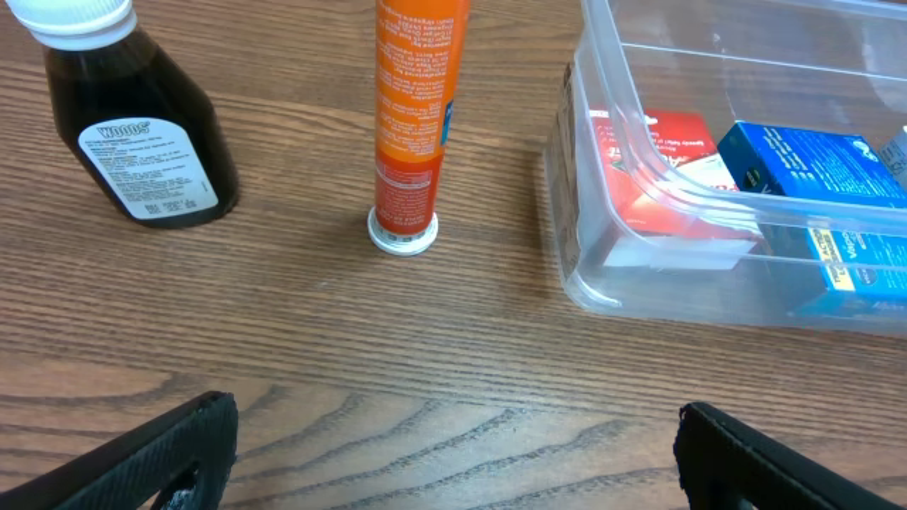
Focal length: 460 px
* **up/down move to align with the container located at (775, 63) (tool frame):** Up: 2.3 in.
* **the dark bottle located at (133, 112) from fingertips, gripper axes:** Left: 4.3 in, up: 1.9 in and forward: 3.6 in.
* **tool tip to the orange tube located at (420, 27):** 4.0 in.
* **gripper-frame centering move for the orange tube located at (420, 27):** Left: 0.4 in and up: 2.9 in.
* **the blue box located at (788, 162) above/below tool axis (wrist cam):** Up: 0.4 in.
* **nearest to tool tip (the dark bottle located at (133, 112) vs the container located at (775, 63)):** The dark bottle.
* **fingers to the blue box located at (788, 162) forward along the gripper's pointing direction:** 6.8 in.
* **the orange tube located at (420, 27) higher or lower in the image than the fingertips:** Higher.
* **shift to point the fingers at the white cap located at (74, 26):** Left: 4.3 in and up: 2.9 in.
